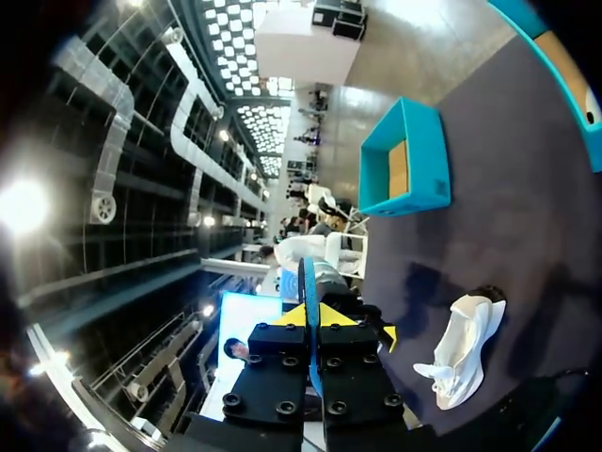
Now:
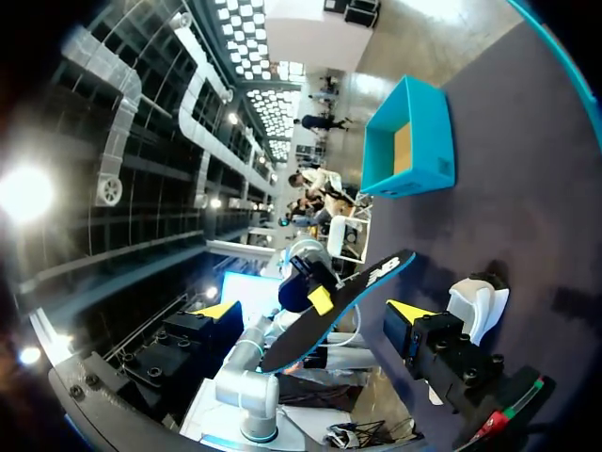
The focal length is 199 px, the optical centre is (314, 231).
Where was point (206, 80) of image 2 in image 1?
[197, 97]
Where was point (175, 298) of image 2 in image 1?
[171, 317]
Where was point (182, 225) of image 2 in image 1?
[175, 243]
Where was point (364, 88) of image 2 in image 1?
[353, 102]
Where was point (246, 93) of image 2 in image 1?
[237, 110]
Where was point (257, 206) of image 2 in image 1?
[250, 223]
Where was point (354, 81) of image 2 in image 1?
[343, 95]
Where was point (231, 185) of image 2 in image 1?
[224, 202]
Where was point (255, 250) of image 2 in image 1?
[250, 268]
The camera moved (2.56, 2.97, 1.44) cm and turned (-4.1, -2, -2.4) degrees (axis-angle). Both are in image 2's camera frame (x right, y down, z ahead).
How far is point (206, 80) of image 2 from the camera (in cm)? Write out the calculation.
In image 1: (197, 97)
Lens distortion: too large to triangulate
Estimated depth ≈ 401.1 cm
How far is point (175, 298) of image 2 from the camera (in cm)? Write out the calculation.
In image 1: (171, 317)
Lens distortion: too large to triangulate
Estimated depth ≈ 490.7 cm
